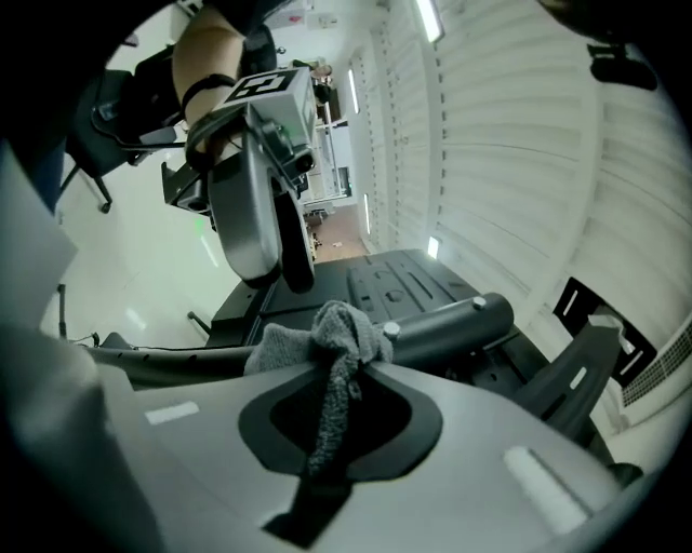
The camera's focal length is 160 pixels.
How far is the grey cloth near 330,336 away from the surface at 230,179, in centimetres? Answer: 10.4
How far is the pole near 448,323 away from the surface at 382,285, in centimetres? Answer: 15.2
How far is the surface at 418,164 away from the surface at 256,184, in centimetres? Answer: 302.5
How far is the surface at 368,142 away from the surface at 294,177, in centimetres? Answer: 516.0
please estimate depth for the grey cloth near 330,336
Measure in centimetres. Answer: 9.5
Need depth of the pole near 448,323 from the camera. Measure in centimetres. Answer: 12.4
